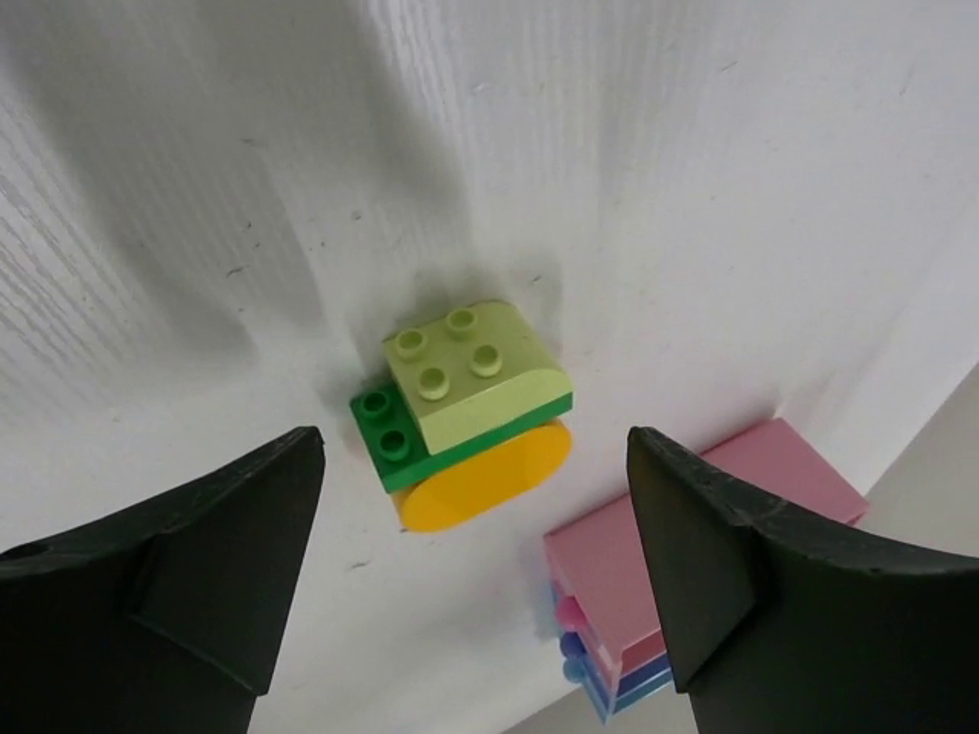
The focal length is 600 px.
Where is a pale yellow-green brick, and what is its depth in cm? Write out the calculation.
Pixel: (474, 367)
Endpoints: (405, 398), (538, 339)
Span in pixels = √((538 - 405)² + (398 - 339)²) = 145 px
Actual span ≈ 4.2 cm
Distance from the camera = focal length · actual span / span in pixels = 600 · 4.2 / 145 = 17.4 cm
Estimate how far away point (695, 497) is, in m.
0.098
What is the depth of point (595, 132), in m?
0.159
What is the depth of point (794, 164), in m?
0.207
